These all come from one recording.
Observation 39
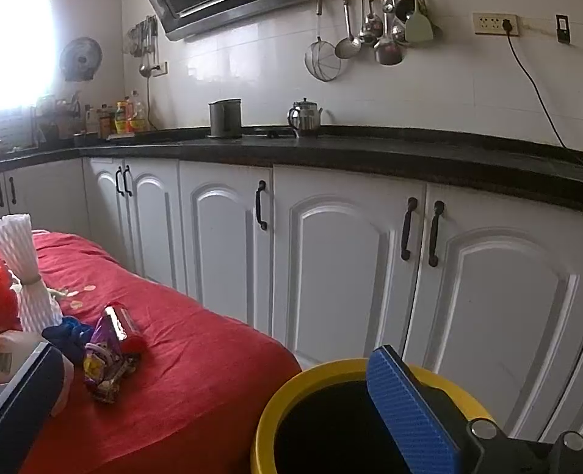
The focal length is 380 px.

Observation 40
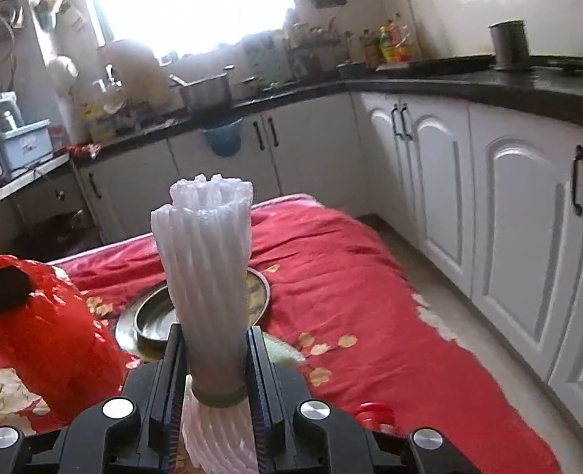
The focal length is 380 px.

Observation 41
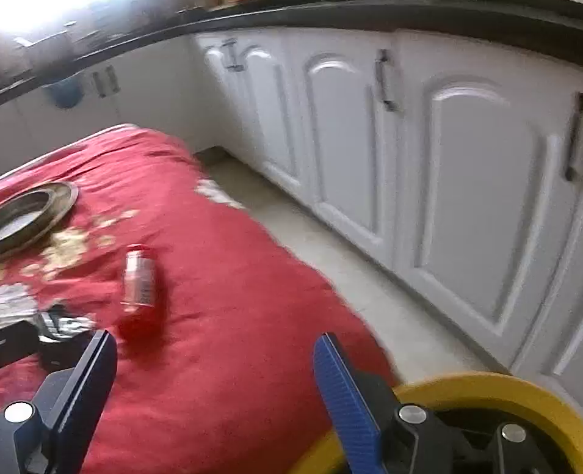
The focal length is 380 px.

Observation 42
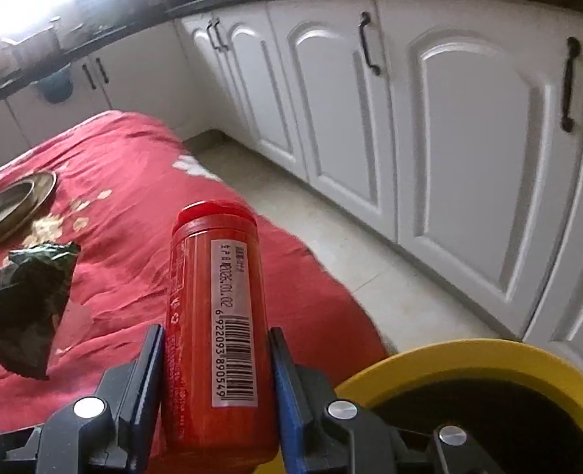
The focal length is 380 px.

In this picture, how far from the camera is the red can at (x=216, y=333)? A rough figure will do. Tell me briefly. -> Looks like 100 mm.
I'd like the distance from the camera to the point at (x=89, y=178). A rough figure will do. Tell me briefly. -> About 420 mm.
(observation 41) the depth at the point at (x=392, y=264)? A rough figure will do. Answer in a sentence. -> It's roughly 967 mm from the lens.
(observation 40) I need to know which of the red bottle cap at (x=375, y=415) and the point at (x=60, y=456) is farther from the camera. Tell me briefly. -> The red bottle cap at (x=375, y=415), I'd say.
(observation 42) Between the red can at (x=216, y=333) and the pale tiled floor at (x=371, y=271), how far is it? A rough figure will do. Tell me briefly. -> Best guess: 933 mm.
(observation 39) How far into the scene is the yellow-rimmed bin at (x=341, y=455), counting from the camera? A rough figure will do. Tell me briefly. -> About 434 mm from the camera.
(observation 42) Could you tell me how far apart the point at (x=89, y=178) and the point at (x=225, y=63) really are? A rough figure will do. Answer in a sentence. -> It's about 1047 mm.
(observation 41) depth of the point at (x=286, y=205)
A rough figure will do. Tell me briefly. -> 1442 mm, roughly.
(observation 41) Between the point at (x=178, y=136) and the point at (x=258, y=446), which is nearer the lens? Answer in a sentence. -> The point at (x=258, y=446) is nearer the lens.
